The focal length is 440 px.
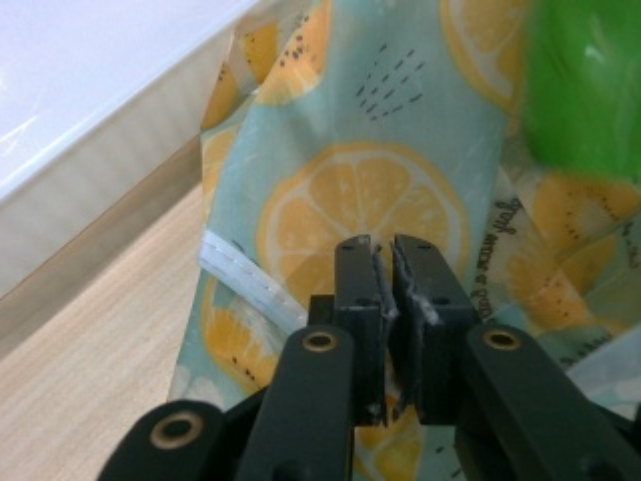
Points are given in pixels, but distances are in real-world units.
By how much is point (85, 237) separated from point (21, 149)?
4.6 centimetres

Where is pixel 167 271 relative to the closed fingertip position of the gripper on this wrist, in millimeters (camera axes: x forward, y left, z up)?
(36, 68, -3)

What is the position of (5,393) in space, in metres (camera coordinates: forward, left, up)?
(0.135, 0.093, -0.046)

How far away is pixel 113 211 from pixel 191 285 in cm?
4.0

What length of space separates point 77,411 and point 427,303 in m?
0.115

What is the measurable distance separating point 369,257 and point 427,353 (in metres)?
0.025

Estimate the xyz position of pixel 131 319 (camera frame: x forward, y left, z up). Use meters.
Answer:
(0.143, 0.060, -0.025)

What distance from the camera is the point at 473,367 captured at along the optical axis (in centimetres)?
6.3

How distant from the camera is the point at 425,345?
7.1 centimetres

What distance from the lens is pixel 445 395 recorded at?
7.4 centimetres

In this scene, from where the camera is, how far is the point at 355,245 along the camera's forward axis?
9.6 centimetres

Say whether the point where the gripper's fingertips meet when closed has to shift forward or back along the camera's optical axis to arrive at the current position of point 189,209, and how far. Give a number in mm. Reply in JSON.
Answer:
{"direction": "forward", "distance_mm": 45}

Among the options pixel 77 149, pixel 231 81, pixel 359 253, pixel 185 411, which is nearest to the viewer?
pixel 185 411

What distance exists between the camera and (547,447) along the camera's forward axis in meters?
0.047

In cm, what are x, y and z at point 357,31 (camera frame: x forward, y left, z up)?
(10.4, -0.9, 5.0)

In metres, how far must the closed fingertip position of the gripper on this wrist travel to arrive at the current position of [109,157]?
0.091

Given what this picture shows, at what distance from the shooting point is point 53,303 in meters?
0.145

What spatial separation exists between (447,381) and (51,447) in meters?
0.119

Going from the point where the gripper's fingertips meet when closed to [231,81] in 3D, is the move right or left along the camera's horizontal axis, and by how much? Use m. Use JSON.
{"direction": "left", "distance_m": 0.047}

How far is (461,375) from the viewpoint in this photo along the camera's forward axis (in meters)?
0.072

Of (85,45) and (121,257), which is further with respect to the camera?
(85,45)

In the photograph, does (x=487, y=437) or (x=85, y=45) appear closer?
(x=487, y=437)

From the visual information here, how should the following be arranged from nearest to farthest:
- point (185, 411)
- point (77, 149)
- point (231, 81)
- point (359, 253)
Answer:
point (185, 411)
point (359, 253)
point (77, 149)
point (231, 81)

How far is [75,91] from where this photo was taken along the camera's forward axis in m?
0.177

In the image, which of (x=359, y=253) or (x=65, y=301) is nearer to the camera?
(x=359, y=253)

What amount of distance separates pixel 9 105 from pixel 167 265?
0.094 meters

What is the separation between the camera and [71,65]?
182 mm
